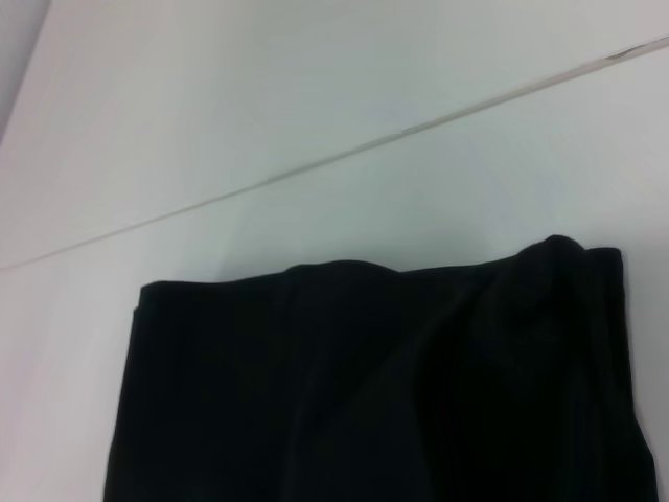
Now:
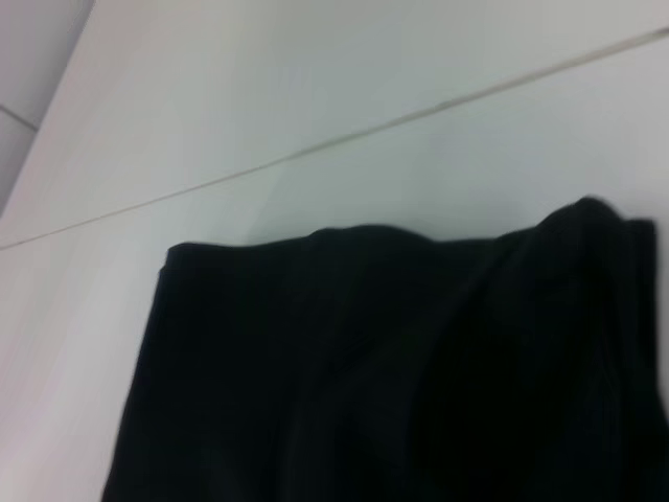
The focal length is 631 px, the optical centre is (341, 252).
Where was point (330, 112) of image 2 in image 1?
[296, 139]
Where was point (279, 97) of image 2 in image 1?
[243, 124]
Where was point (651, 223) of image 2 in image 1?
[618, 252]
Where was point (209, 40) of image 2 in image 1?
[167, 64]
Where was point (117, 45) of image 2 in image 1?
[71, 69]
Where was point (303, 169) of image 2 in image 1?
[273, 198]
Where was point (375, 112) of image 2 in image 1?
[341, 139]
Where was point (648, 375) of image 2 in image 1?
[625, 403]
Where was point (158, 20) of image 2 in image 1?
[112, 43]
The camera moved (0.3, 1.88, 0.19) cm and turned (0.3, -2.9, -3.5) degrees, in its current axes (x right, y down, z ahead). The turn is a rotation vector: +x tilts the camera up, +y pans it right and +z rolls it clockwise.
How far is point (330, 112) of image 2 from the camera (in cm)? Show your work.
Same point in image 1: (296, 139)
Lens distortion: small
With the camera's turn undone = (296, 139) rotated by (-0.3, 2.9, 3.5) degrees = (335, 141)
Disparity in y = 141 - 112 = 29 px
Pixels from centre = 141 - 252 = -111 px
Depth = (focal length * move down - pixels from centre * move ahead) / disparity = (631 * 1.88 - (-111) * 0.19) / 29 = (1186.28 - (-21.09)) / 29 = 1207.37 / 29 = 41.6 cm
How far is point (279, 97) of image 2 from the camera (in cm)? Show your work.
Same point in image 1: (243, 124)
Lens distortion: small
With the camera's turn undone = (243, 124) rotated by (-0.3, 2.9, 3.5) degrees = (283, 123)
Disparity in y = 123 - 97 = 26 px
Pixels from centre = 123 - 252 = -129 px
Depth = (focal length * move down - pixels from centre * move ahead) / disparity = (631 * 1.88 - (-129) * 0.19) / 26 = (1186.28 - (-24.51)) / 26 = 1210.79 / 26 = 46.6 cm
